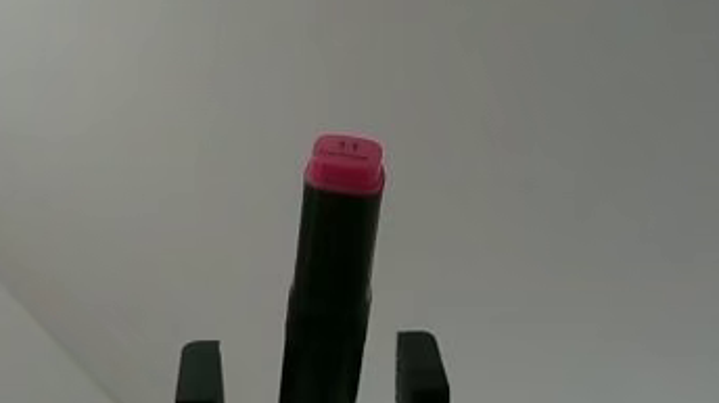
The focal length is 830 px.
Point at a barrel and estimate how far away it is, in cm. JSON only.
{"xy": [327, 335], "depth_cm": 15.9}
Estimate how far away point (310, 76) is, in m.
0.47
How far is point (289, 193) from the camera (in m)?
0.54
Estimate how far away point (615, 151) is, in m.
0.38
